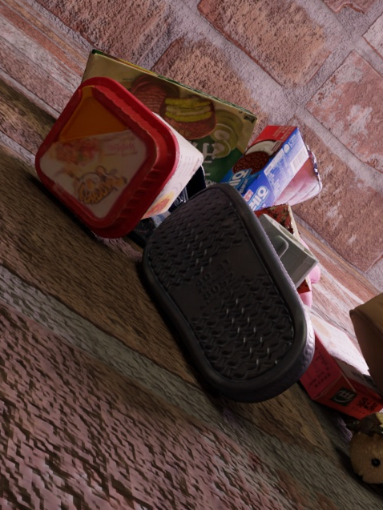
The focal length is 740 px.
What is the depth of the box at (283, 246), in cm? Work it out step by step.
Opposite edges: (262, 209), (310, 299)
Real span across the line of sight ≈ 12.9 cm
Span in the image = √((310 - 262)² + (299 - 209)²) = 102 px
Depth = focal length × real span / span in the image = 740 × 12.9 / 102 = 93.6 cm
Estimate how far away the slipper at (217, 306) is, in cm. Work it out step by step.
Opposite edges: (175, 209), (283, 392)
Real span across the line of sight ≈ 17.7 cm
Span in the image = √((283 - 175)² + (392 - 209)²) = 212 px
Depth = focal length × real span / span in the image = 740 × 17.7 / 212 = 61.8 cm
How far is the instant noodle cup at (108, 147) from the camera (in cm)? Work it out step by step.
Opposite edges: (59, 115), (169, 208)
Real span across the line of sight ≈ 13.3 cm
Span in the image = √((169 - 59)² + (208 - 115)²) = 144 px
Depth = focal length × real span / span in the image = 740 × 13.3 / 144 = 68.3 cm
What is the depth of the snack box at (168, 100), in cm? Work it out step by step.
Opposite edges: (82, 78), (247, 146)
Real span across the line of sight ≈ 24.5 cm
Span in the image = √((247 - 82)² + (146 - 78)²) = 178 px
Depth = focal length × real span / span in the image = 740 × 24.5 / 178 = 101.9 cm
